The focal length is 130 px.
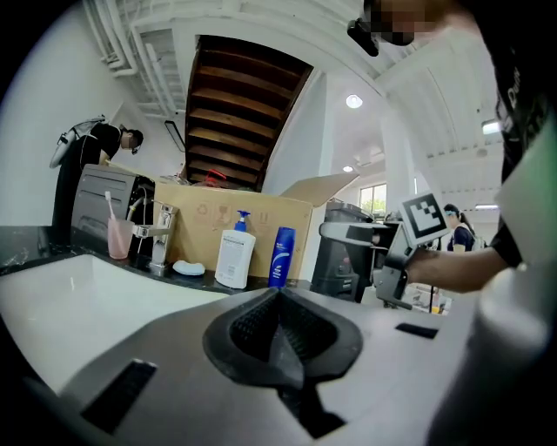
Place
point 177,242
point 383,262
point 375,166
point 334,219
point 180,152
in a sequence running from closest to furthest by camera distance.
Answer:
point 383,262
point 177,242
point 334,219
point 375,166
point 180,152

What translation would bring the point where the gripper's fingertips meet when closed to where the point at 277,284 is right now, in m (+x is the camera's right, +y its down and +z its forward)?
(-0.012, 0.120, 0.240)

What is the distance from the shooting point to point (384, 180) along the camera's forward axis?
8.283 feet

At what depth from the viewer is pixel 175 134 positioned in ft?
7.020

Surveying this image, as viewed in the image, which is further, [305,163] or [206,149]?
[206,149]

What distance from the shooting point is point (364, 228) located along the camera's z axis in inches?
6.65

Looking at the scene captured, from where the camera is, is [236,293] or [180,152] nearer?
[236,293]

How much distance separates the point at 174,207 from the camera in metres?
0.308

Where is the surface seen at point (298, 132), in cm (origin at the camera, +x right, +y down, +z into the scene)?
(22.3, -98.3, 126.4)

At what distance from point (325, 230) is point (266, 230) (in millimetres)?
228

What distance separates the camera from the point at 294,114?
5.279 ft

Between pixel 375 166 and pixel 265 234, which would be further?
pixel 375 166

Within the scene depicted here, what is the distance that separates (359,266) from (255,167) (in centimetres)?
215.1

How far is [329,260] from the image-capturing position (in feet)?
2.947

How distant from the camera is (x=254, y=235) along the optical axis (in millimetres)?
400

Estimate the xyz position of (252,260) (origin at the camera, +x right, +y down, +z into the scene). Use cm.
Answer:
(-8.3, 12.3, 41.2)

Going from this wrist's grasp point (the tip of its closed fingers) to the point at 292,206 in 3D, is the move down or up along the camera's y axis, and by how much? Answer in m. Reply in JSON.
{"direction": "up", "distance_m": 0.105}

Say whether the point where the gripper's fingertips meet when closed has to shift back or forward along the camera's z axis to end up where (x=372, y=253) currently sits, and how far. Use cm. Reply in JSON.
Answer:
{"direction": "forward", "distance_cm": 6.3}

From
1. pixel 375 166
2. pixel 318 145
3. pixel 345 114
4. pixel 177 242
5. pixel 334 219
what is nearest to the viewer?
pixel 177 242

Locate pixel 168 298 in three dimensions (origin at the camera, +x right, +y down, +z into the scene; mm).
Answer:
(-221, 152, 197)

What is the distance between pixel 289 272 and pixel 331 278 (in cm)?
61.0

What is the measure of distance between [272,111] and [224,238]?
5.920 feet

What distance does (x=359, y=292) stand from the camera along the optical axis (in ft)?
3.392

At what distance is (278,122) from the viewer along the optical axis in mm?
1499

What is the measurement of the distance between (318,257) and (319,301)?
95.8cm

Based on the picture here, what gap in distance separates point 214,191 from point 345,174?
1.792 feet

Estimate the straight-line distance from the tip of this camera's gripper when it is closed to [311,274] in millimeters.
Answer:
715
